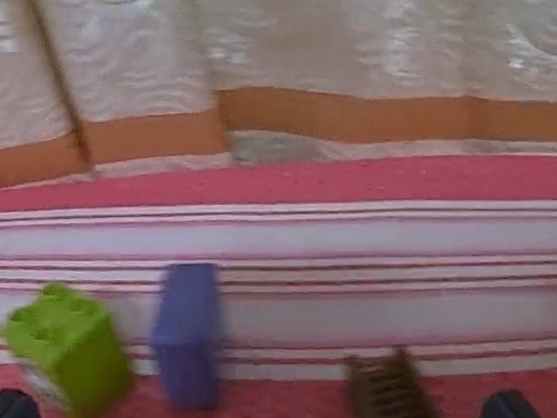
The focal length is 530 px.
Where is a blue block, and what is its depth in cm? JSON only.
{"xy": [188, 333], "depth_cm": 16.5}
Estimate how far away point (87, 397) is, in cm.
17.7
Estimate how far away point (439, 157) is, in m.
0.32
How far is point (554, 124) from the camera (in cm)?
31.3
